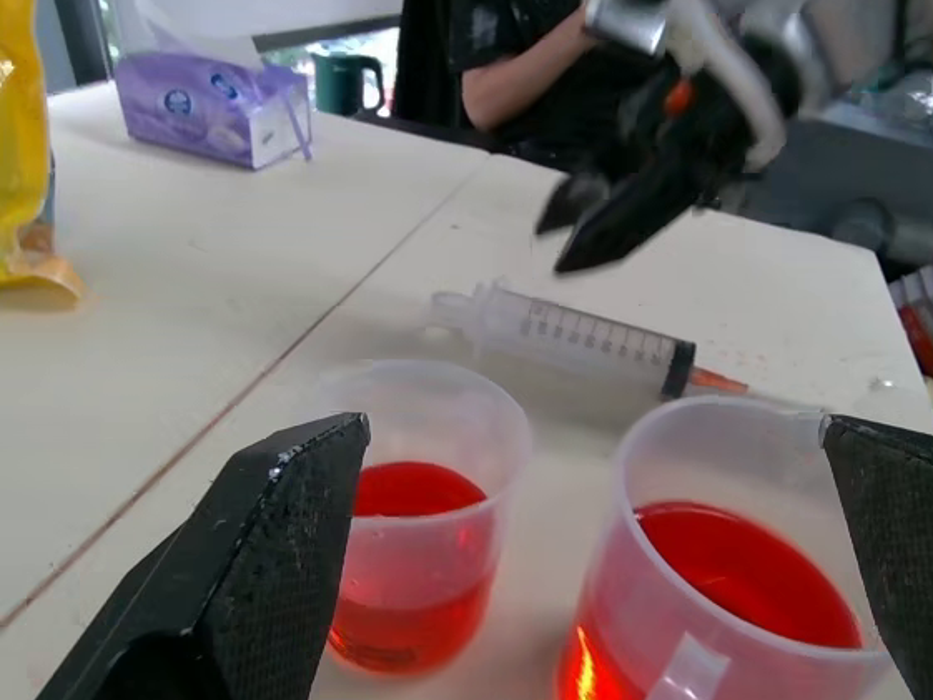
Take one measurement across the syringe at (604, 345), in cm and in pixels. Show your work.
Actual span ≈ 18.1 cm
Edge pixels: (432, 305), (716, 372)
Span in pixels = √((716 - 432)² + (372 - 305)²) = 292 px
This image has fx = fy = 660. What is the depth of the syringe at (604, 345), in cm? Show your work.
Depth = focal length × actual span / span in pixels = 660 × 18.1 / 292 = 40.9 cm
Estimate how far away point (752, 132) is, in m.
0.266
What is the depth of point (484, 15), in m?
0.993
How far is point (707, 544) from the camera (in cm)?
23.0
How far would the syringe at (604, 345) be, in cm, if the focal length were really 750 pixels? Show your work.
Depth = focal length × actual span / span in pixels = 750 × 18.1 / 292 = 46.5 cm
